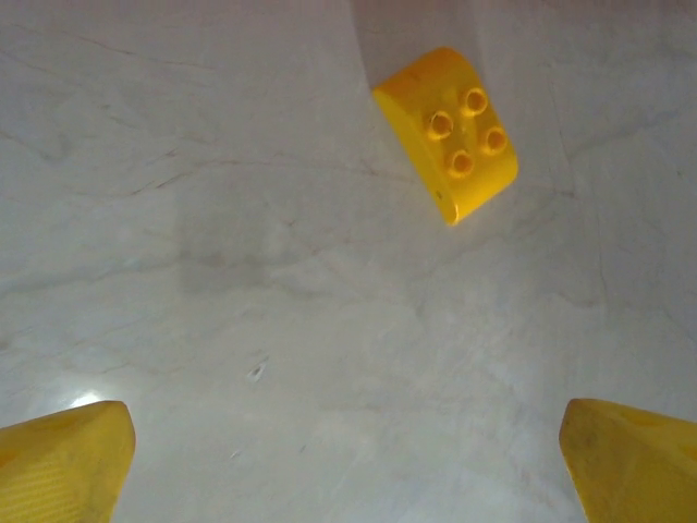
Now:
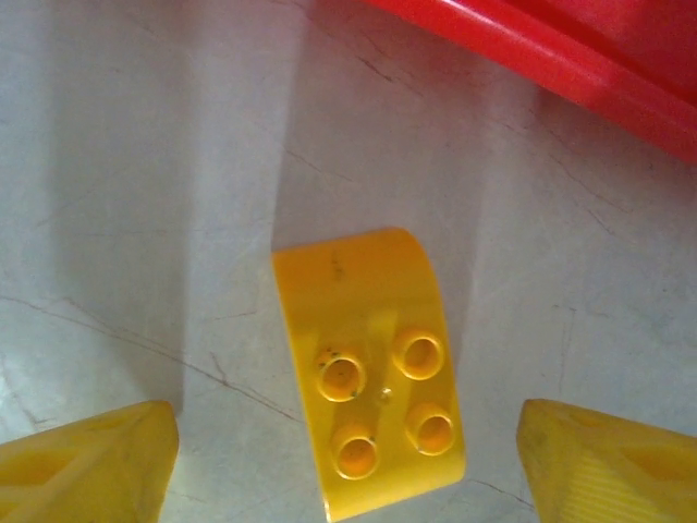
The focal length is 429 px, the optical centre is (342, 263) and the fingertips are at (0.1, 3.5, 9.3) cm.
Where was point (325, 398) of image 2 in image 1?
[435, 138]
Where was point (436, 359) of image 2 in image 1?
[483, 100]
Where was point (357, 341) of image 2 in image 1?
[441, 106]
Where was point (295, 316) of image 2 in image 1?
[405, 106]
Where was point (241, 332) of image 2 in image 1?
[371, 141]
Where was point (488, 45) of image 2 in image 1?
out of view
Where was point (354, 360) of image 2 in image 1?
[444, 113]
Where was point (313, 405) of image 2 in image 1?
[430, 146]
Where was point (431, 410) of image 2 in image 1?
[489, 129]
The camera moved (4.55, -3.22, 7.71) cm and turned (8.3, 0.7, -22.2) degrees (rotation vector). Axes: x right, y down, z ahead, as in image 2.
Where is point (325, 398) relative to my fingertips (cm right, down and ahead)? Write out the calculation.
In image 1: (435, 138)
Lens distortion: small
Corrected for the turn = (435, 138) rotated by (-8.3, -0.7, 22.2) degrees = (455, 244)
Parallax in y = 244 - 398 = -154 px
Pixels from centre = 244 - 263 = -19 px
Depth = (focal length * move down - pixels from centre * move ahead) / parallax = (429 * (-3.22) - (-19) * 7.71) / (-154) = (-1381.38 - (-146.49)) / (-154) = -1234.89 / (-154) = 8.0 cm
Right of the camera = (x - centre x) * depth / focal length = (325 - 342) * 8.0 / 429 = -0.3 cm
Down from the camera = (y - centre y) * depth / focal length = (398 - 263) * 8.0 / 429 = 2.5 cm
From the fingertips = (right, down, depth) - fingertips = (-0.3, 2.5, 8.0) - (0.1, 3.5, 9.3) = (-0.4, -1.0, -1.3) cm
Between the fingers? maybe
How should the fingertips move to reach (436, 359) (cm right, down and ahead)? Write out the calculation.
In image 1: (483, 100)
Lens distortion: small
Corrected for the turn = (483, 100) rotated by (-8.3, -0.7, 22.2) degrees = (510, 228)
Parallax in y = 228 - 359 = -131 px
Pixels from centre = 228 - 263 = -35 px
Depth = (focal length * move down - pixels from centre * move ahead) / parallax = (429 * (-3.22) - (-35) * 7.71) / (-131) = (-1381.38 - (-269.85)) / (-131) = -1111.53 / (-131) = 8.5 cm
Right of the camera = (x - centre x) * depth / focal length = (436 - 342) * 8.5 / 429 = 1.9 cm
Down from the camera = (y - centre y) * depth / focal length = (359 - 263) * 8.5 / 429 = 1.9 cm
From the fingertips = (right, down, depth) - fingertips = (1.9, 1.9, 8.5) - (0.1, 3.5, 9.3) = (1.8, -1.6, -0.8) cm
Between the fingers? maybe
